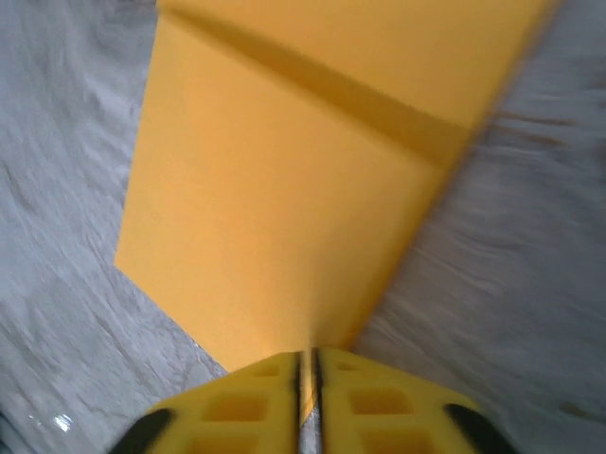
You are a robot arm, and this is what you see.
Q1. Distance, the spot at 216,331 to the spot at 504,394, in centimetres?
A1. 7.9

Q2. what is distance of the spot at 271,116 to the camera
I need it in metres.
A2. 0.085

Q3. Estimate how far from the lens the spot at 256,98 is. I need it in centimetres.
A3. 8.7

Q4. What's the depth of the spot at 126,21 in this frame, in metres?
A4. 0.115

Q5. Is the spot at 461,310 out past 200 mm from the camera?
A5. no

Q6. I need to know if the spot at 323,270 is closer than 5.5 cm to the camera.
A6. no

